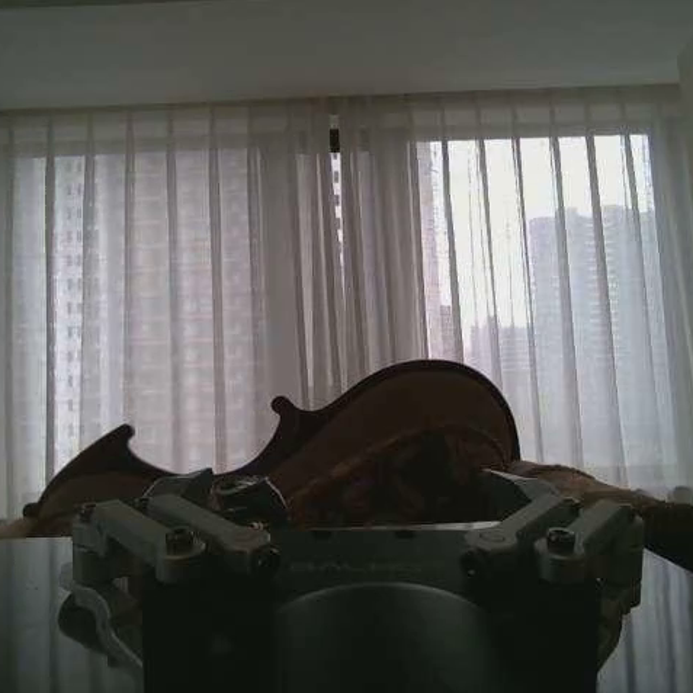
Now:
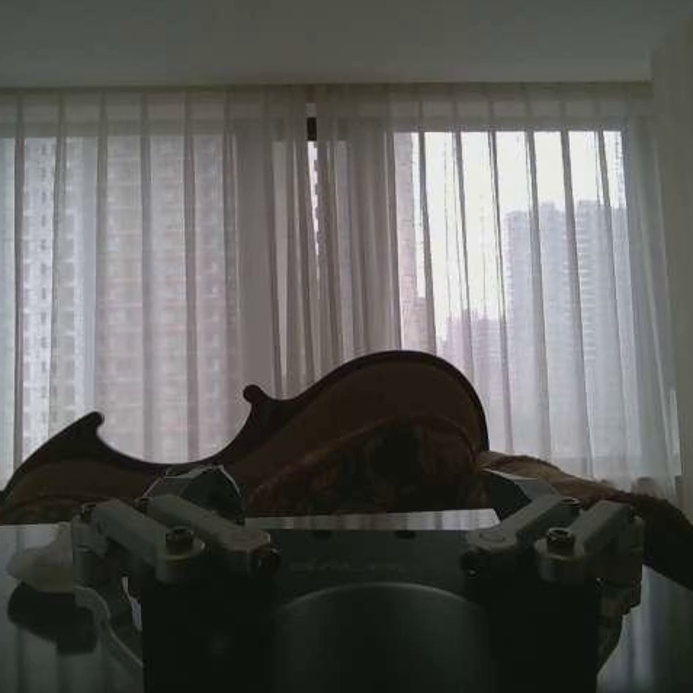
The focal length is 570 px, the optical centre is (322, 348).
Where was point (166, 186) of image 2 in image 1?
[191, 200]
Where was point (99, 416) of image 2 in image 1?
[130, 428]
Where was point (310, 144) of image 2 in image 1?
[332, 155]
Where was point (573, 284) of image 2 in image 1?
[601, 289]
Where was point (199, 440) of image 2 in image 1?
[227, 452]
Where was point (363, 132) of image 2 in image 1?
[386, 143]
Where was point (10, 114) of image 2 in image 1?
[41, 134]
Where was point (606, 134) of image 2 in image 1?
[632, 137]
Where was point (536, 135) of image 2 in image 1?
[561, 141]
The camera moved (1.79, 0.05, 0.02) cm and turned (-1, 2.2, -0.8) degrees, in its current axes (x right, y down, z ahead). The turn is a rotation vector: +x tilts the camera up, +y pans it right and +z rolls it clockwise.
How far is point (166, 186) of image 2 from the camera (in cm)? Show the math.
Same point in image 1: (191, 200)
Lens distortion: small
Corrected for the turn = (191, 200) rotated by (1, -2.2, 0.8) degrees = (169, 186)
Shift in x = 169 - 166 = 3 px, too small to triangulate
Estimated depth ≈ 255.7 cm
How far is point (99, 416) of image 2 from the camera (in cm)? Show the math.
Same point in image 1: (130, 428)
Lens distortion: small
Corrected for the turn = (130, 428) rotated by (1, -2.2, 0.8) degrees = (105, 416)
Shift in x = 105 - 99 = 6 px, too small to triangulate
Estimated depth ≈ 193.4 cm
